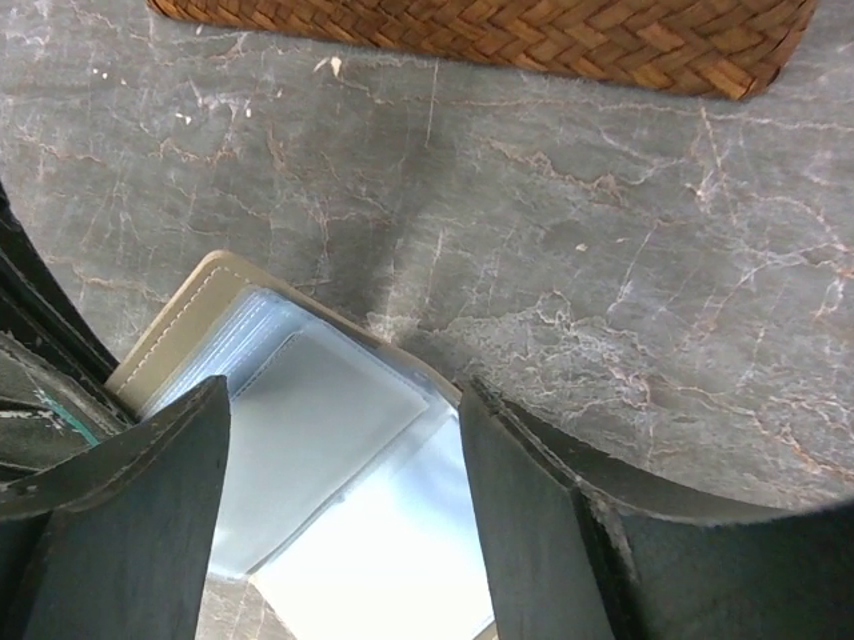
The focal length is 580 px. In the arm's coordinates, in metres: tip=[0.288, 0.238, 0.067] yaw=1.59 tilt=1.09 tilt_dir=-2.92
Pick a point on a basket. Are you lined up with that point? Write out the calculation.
Basket: pixel (697, 47)
Where the gripper would land if it went straight down: (364, 389)
Gap right in the image ≈ 0.094 m
Gap up in the image ≈ 0.095 m
Image right, in the arm's axes = (cos(yaw), sin(yaw)) = (cos(1.59), sin(1.59)) = (-0.019, 1.000)
Image up, in the arm's axes = (-sin(yaw), cos(yaw)) = (-1.000, -0.019)
Move = gap right * image right + gap up * image up = 0.094 * (-0.019, 1.000) + 0.095 * (-1.000, -0.019) = (-0.097, 0.092) m
New position = tip + move = (0.288, 0.238) + (-0.097, 0.092) = (0.191, 0.330) m
Length of the move = sqrt((-0.097)^2 + 0.092^2) = 0.134 m
Lined up (within 0.02 m)? 0.134 >= 0.02, so no
